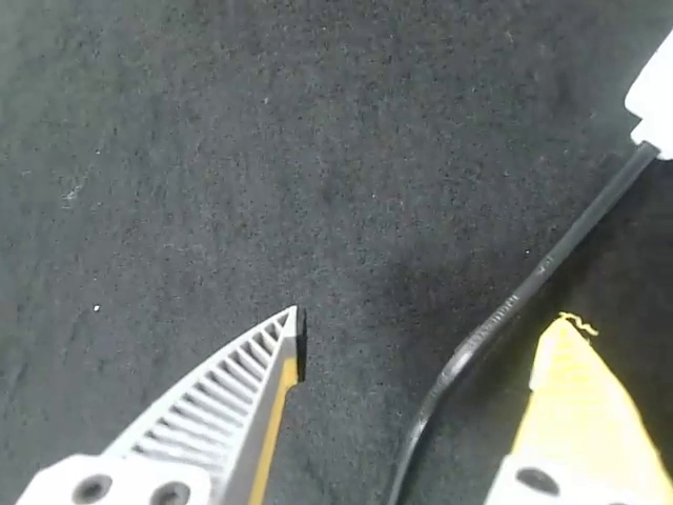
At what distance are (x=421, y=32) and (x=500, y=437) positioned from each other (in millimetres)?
128

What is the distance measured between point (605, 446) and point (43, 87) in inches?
9.57

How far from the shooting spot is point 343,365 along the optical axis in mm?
153

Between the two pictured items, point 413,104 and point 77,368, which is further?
point 77,368

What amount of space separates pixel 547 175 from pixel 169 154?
13.5 centimetres

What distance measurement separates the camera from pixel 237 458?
3.16 inches

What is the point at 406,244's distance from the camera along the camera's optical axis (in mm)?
151

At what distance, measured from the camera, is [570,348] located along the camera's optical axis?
110mm

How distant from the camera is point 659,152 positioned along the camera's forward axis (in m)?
0.129

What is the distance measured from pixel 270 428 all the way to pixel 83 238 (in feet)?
0.452

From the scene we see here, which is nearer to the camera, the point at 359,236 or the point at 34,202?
the point at 359,236

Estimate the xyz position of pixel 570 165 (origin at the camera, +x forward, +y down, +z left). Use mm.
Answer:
(138, -23, -70)

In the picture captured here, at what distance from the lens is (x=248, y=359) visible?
10.4 centimetres

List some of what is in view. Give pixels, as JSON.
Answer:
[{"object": "black cord", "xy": [547, 260]}]

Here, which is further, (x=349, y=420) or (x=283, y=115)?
(x=283, y=115)

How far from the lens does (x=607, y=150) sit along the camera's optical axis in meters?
0.136

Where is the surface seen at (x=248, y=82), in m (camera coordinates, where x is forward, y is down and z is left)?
(0.179, -0.061, 0.029)

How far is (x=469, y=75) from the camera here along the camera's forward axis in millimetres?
152
